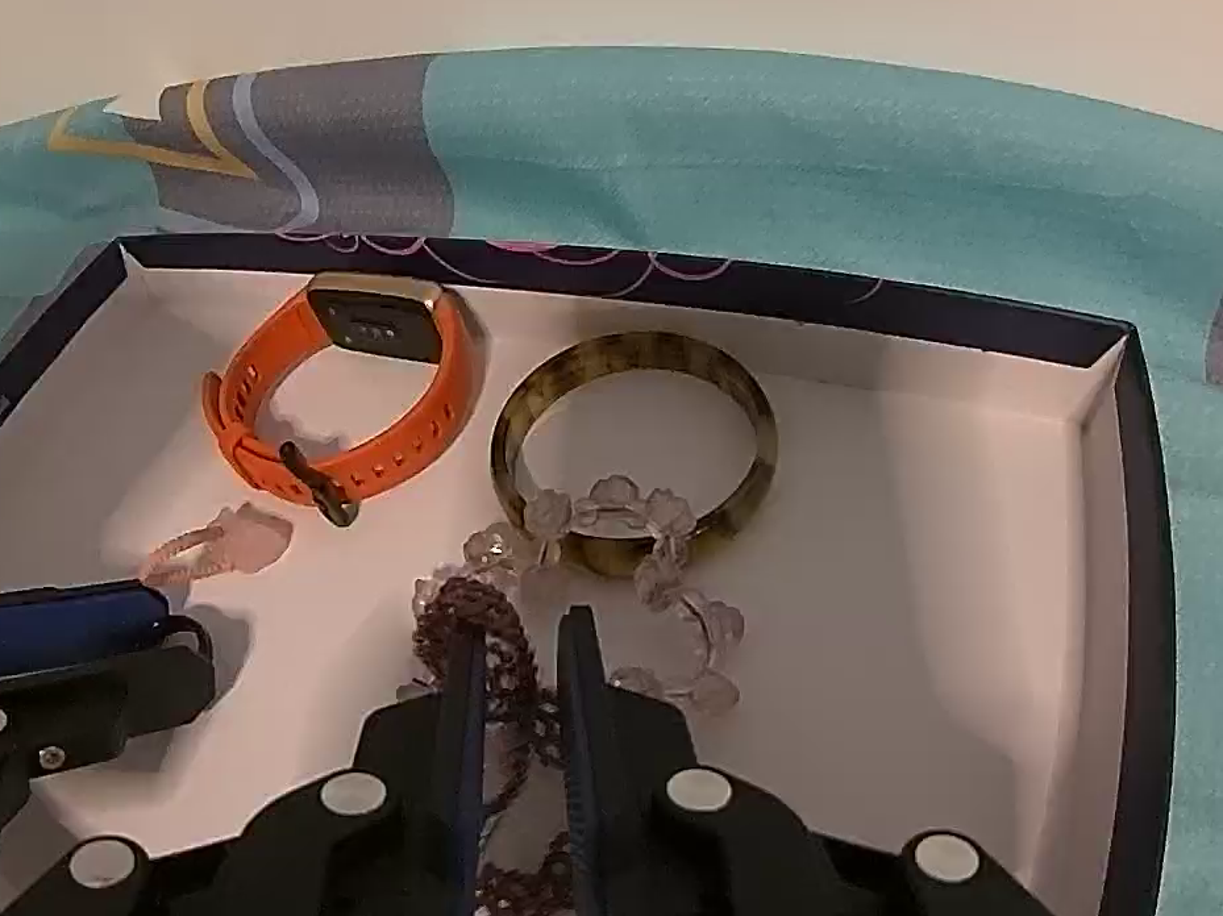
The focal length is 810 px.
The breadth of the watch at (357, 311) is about 0.07 m.
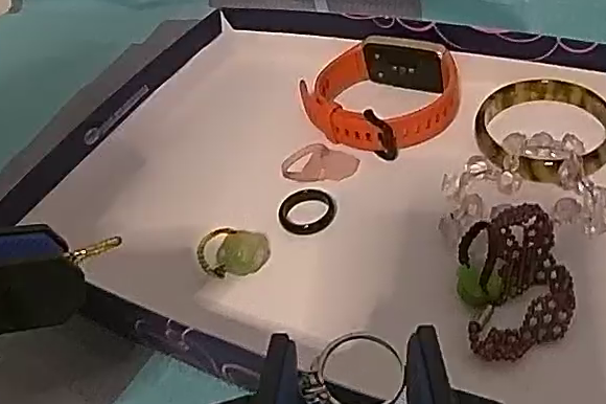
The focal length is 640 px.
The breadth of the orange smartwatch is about 0.07 m.
